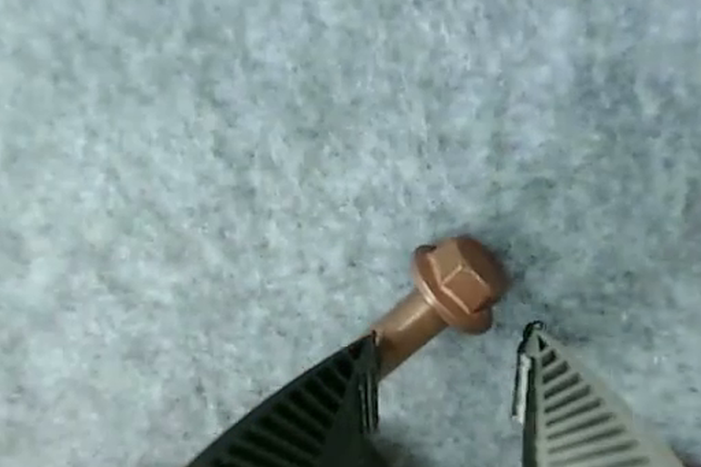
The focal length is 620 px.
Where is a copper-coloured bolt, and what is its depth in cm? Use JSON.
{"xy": [460, 280], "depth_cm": 11.0}
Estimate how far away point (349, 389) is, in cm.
10.9
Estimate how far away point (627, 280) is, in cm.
12.1
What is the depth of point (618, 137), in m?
0.111
